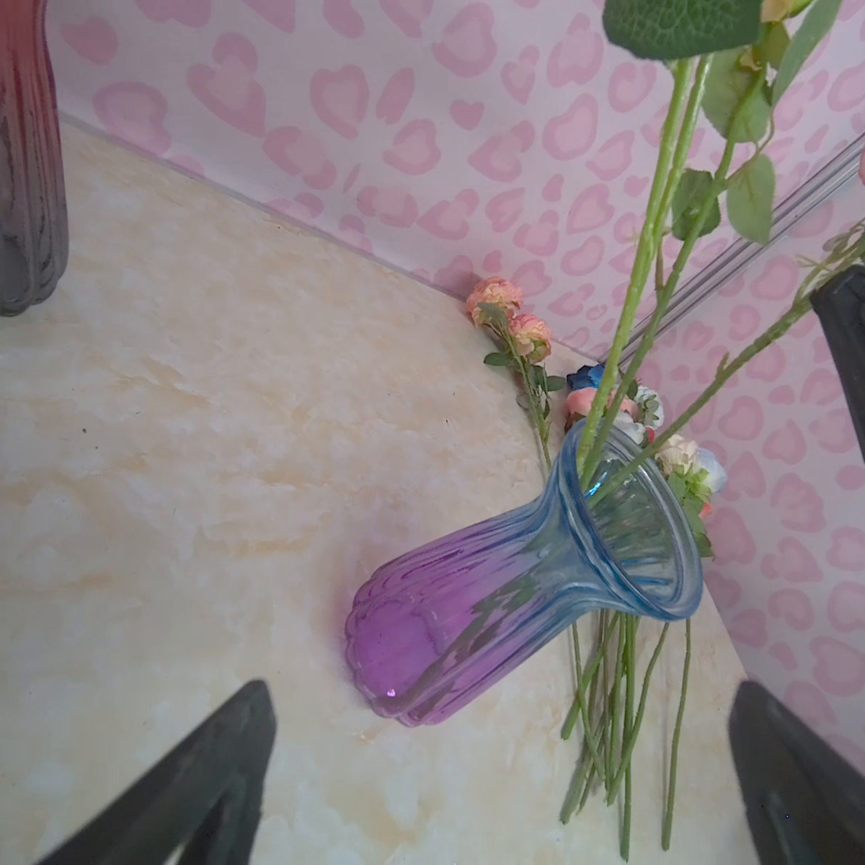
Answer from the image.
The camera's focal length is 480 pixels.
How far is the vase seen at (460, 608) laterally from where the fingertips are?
left: 1.8 centimetres

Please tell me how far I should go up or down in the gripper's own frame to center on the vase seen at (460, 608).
down: 11.7 centimetres

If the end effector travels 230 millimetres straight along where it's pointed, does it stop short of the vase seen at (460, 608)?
nope

